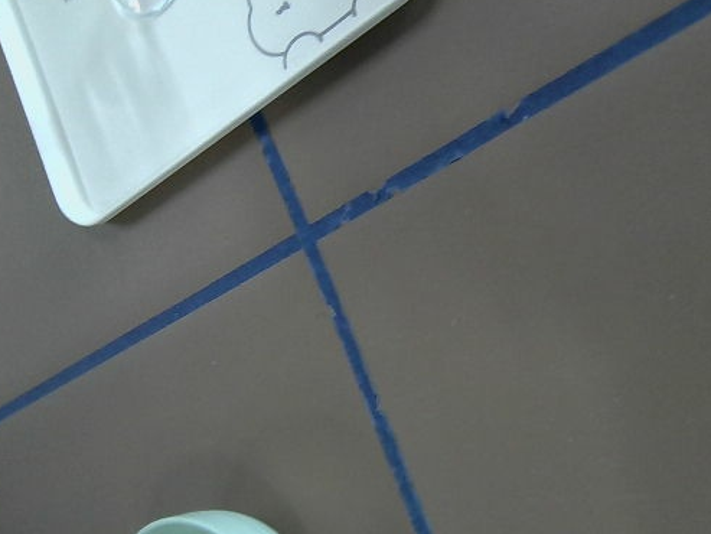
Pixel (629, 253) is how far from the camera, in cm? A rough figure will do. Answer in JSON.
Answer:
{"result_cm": 29}
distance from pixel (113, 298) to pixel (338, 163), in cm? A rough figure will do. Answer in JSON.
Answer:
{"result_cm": 20}
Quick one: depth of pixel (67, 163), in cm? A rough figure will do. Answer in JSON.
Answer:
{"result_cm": 47}
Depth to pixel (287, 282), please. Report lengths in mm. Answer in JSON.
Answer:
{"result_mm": 390}
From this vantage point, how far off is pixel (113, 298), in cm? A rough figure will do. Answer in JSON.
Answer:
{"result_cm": 47}
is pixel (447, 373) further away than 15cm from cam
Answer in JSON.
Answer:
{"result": true}
